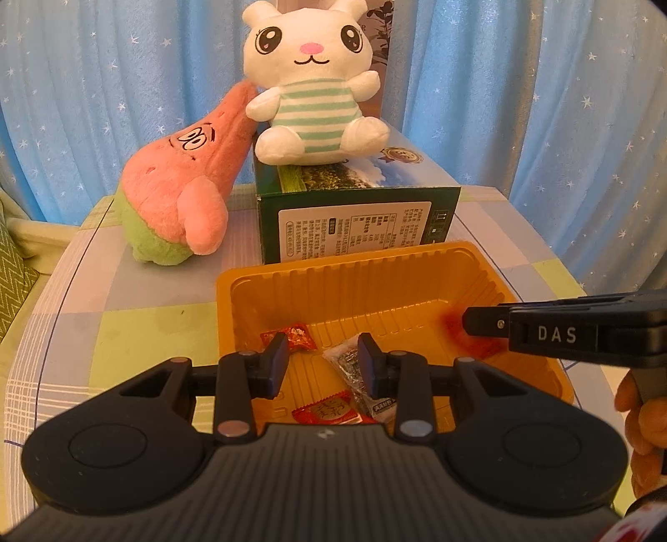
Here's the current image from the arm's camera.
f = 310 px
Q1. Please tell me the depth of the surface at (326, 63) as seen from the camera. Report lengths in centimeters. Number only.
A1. 22.6

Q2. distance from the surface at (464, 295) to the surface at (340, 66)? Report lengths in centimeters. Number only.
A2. 26.7

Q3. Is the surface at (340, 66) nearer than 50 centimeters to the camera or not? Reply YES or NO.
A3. YES.

